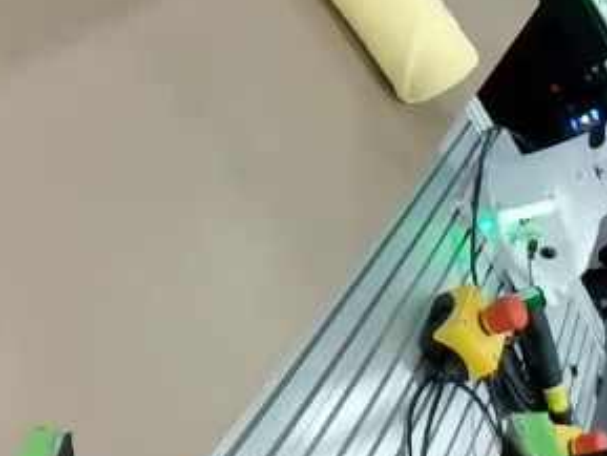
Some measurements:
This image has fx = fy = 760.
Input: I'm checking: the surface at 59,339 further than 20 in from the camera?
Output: No
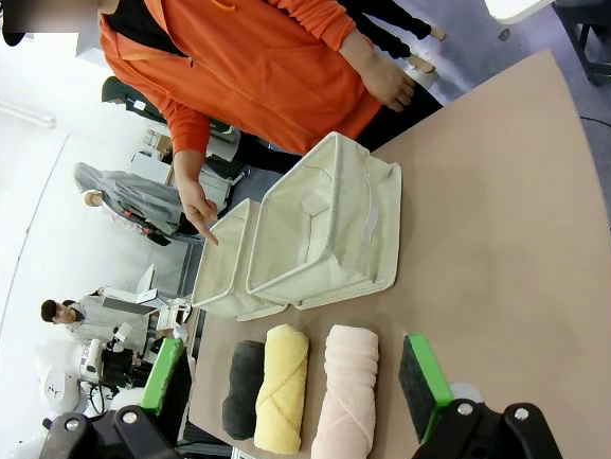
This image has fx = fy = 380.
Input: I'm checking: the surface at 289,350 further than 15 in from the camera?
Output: Yes
